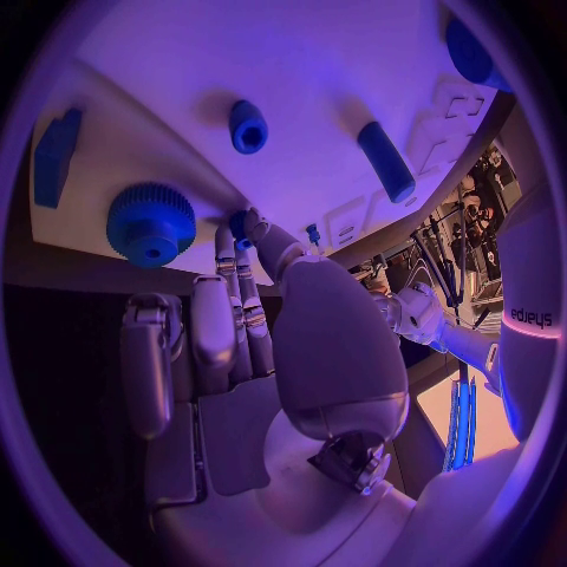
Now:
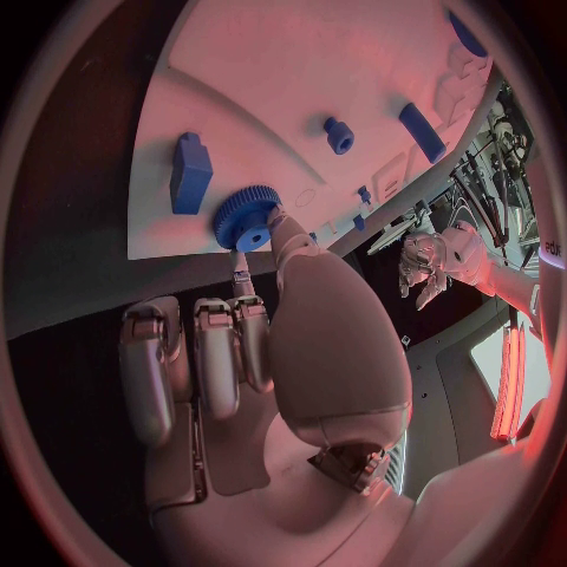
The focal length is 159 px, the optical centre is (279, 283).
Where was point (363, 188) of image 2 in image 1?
[312, 226]
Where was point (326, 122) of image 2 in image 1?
[232, 108]
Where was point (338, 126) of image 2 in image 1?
[243, 109]
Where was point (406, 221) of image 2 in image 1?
[363, 272]
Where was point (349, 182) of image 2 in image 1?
[292, 214]
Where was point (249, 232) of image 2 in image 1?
[138, 243]
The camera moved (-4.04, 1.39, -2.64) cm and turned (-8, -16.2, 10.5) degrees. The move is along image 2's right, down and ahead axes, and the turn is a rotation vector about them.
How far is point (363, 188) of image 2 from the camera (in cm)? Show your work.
Same point in image 1: (312, 226)
Lens distortion: too large to triangulate
Depth by eye ≈ 18.1 cm
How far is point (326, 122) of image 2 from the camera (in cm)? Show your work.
Same point in image 1: (232, 108)
Lens distortion: too large to triangulate
Depth by eye ≈ 6.7 cm
